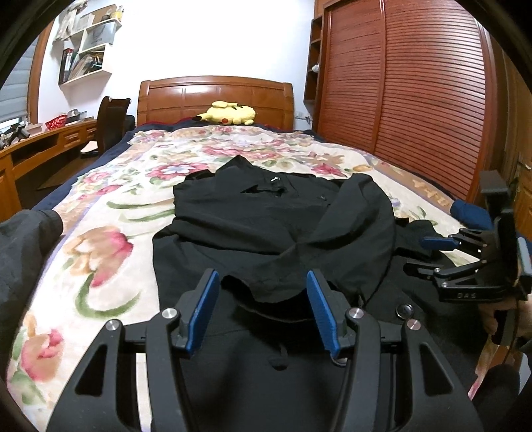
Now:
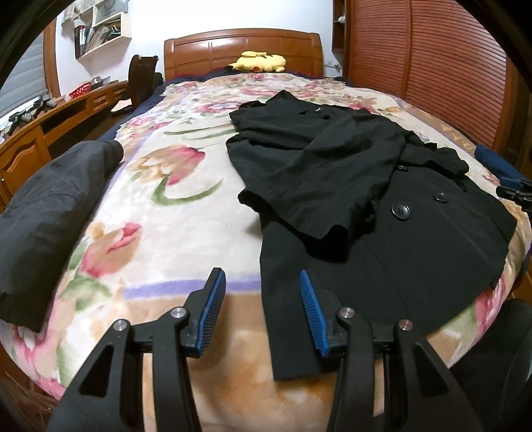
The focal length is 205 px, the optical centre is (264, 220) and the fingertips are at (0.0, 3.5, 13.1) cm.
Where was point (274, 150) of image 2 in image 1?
[204, 252]
